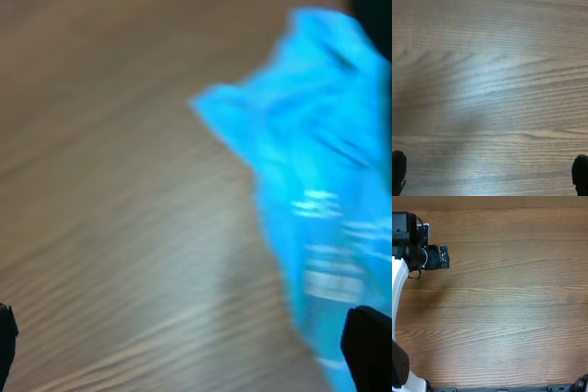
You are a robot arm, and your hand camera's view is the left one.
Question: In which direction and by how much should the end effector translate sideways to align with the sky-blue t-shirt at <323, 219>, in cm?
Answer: right by 12.1 cm

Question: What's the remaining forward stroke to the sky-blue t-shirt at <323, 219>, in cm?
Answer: 18.9 cm

